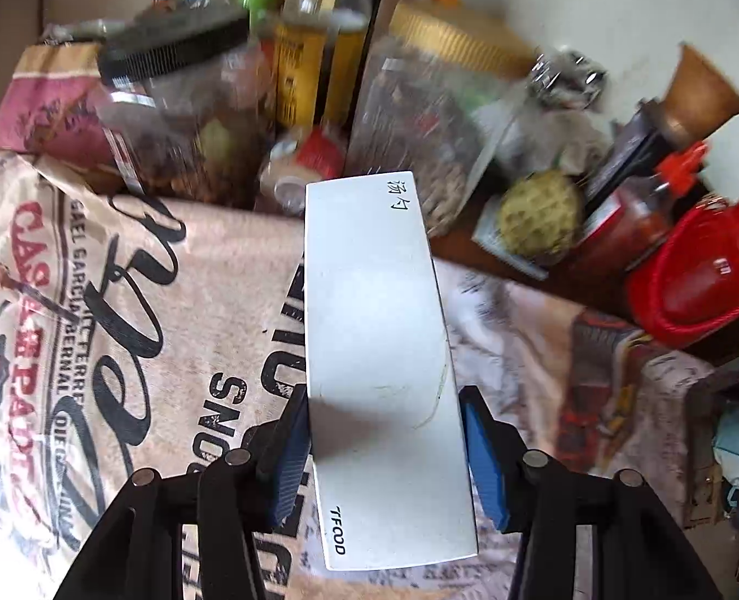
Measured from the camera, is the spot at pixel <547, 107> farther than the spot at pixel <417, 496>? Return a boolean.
true
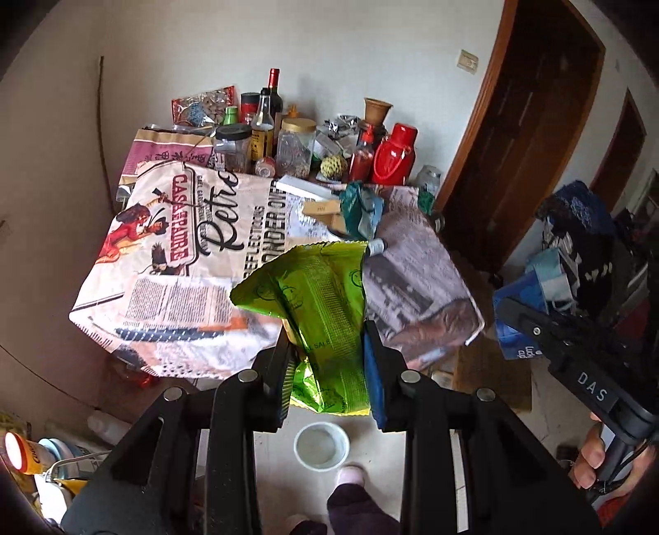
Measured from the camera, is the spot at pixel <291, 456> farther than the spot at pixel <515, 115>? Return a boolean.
false
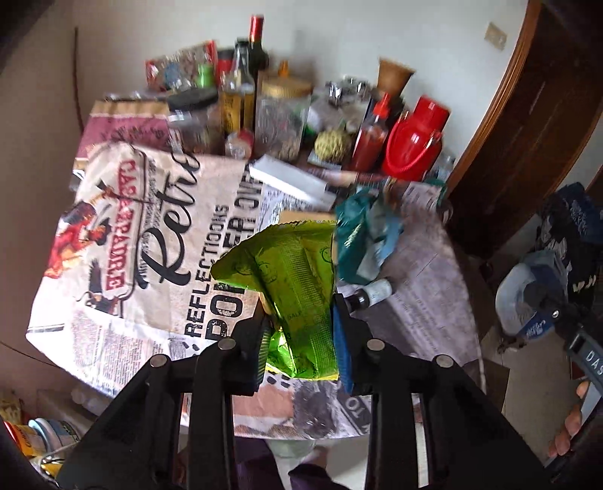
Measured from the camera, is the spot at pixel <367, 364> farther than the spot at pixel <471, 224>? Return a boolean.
false
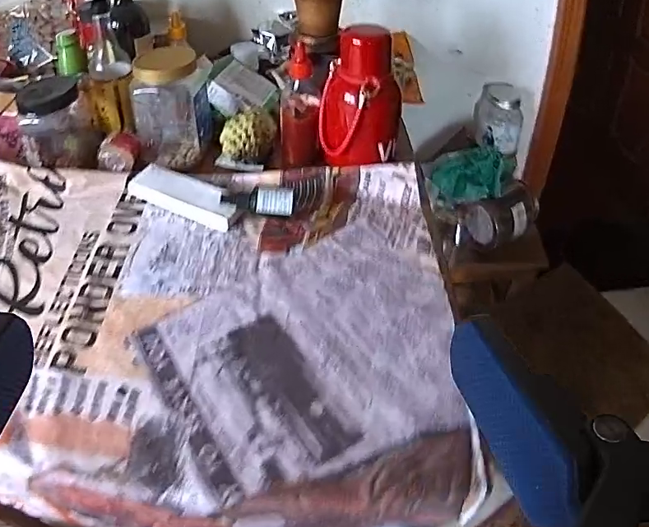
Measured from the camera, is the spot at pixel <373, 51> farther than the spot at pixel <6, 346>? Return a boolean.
true
